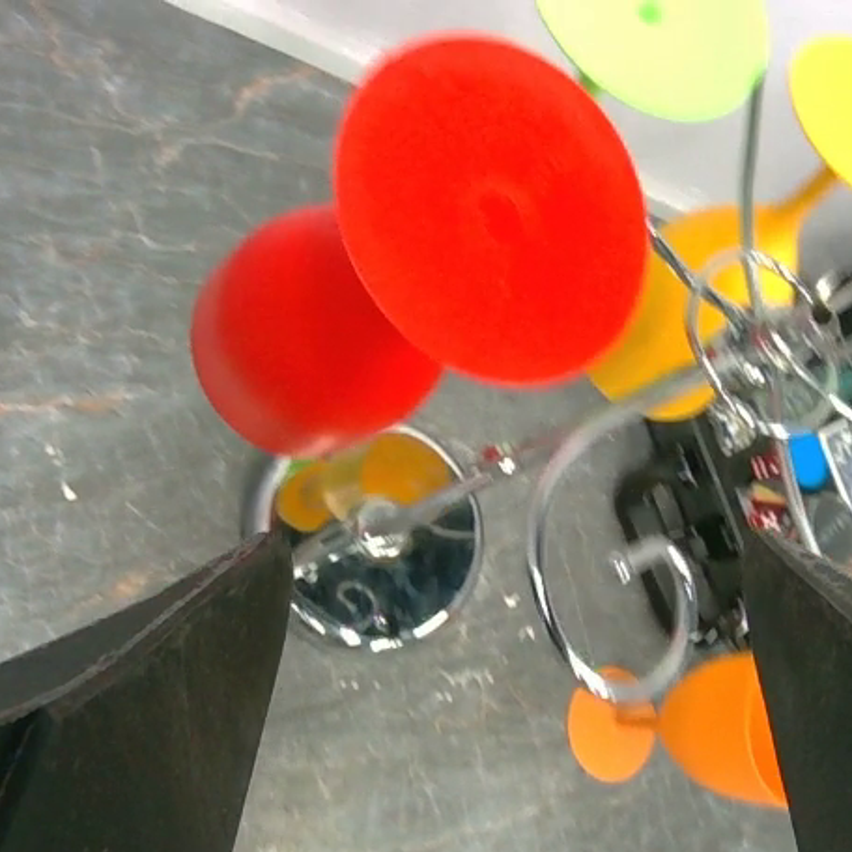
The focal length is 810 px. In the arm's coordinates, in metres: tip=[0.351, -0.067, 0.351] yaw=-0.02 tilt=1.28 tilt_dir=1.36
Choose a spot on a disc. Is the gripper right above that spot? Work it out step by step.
Disc: pixel (488, 187)
Going straight down, the gripper lands at: (190, 675)
Offset right in the image ≈ -0.010 m (as if seen from straight overhead; perspective puts the point's pixel right of the landing spot)
Offset up in the image ≈ 0.076 m
Image right, in the arm's axes = (cos(yaw), sin(yaw)) = (cos(-0.02), sin(-0.02)) = (1.000, -0.020)
Image up, in the arm's axes = (-sin(yaw), cos(yaw)) = (0.020, 1.000)
Move = offset right × image right + offset up × image up = -0.010 × (1.000, -0.020) + 0.076 × (0.020, 1.000) = (-0.008, 0.076) m
New position = tip + move = (0.351, -0.067) + (-0.008, 0.076) = (0.343, 0.009) m
Distance to move = √((-0.008)² + 0.076²) = 0.076 m
Lined up (within 0.02 m)? 0.076 ≥ 0.02, so no
